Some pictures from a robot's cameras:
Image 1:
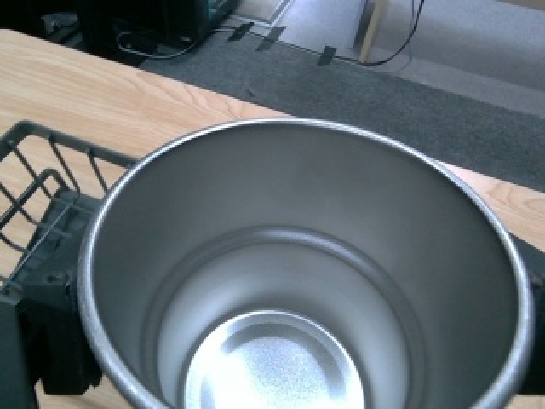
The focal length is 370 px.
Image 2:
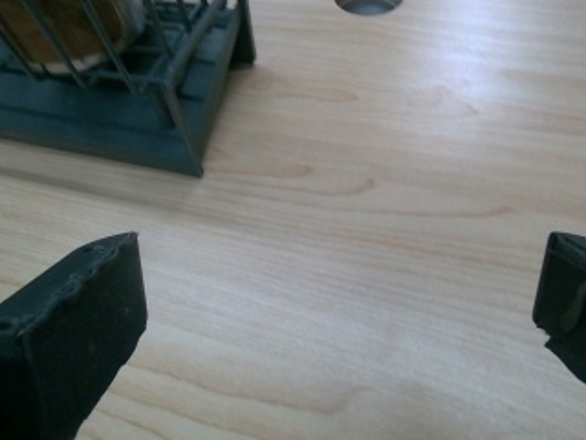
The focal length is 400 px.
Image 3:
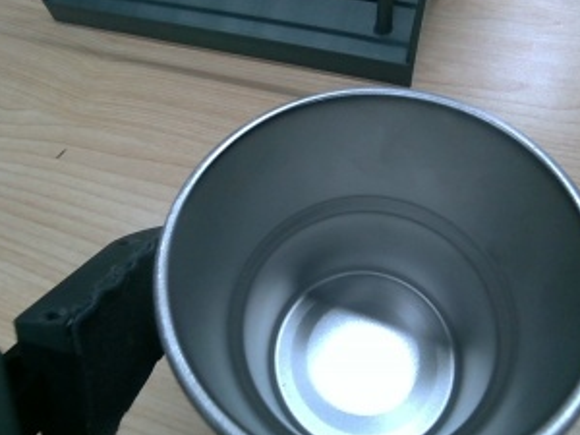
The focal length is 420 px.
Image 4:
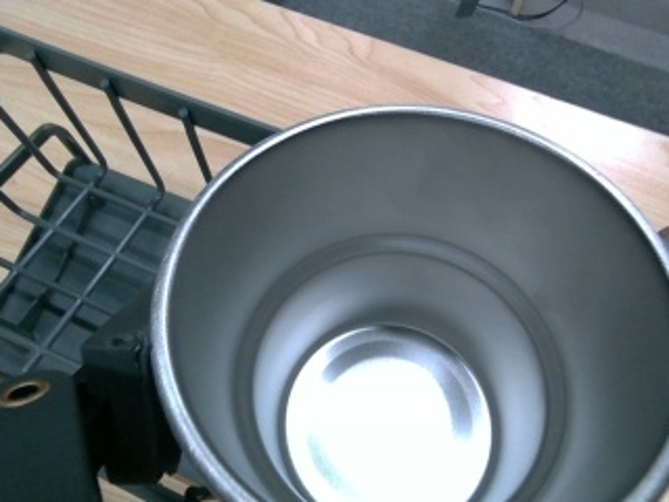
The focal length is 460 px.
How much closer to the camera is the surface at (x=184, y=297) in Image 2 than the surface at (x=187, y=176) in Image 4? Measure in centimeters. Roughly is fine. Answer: 7
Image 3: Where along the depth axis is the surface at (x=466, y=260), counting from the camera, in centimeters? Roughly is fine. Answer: 9
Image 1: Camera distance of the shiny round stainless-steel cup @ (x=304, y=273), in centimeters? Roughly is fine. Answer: 11
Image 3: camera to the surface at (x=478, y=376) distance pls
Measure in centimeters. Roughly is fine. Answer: 9
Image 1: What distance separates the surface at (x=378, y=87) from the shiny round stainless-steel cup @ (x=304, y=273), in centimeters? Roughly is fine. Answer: 145
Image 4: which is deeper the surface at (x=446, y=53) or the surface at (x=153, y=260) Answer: surface at (x=446, y=53)
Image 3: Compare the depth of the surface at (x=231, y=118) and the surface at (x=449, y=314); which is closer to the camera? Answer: surface at (x=449, y=314)
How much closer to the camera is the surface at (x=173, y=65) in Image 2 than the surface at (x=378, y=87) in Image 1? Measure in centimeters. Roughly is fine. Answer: 125
